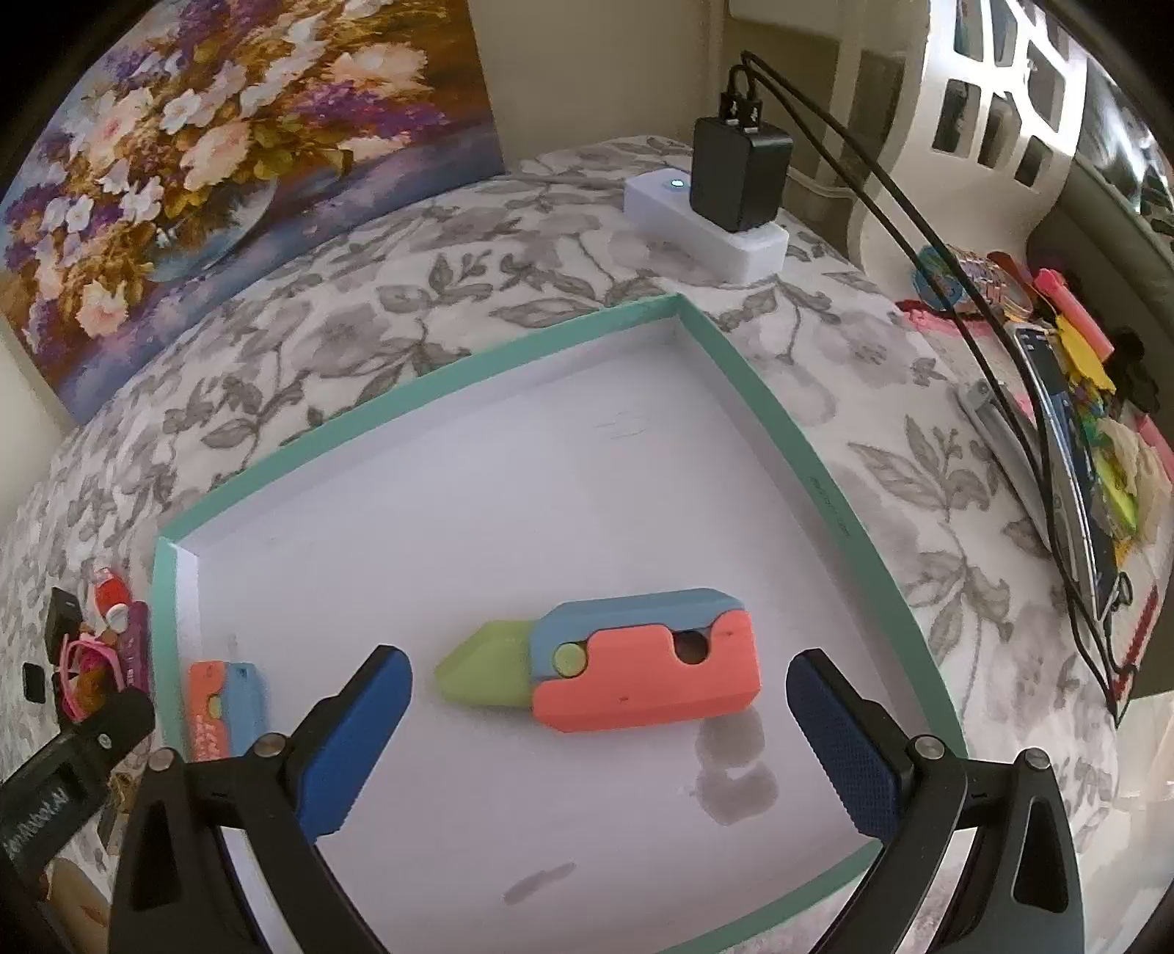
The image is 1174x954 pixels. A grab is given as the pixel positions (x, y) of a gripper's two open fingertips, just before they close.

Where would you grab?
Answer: [[582, 577], [598, 762]]

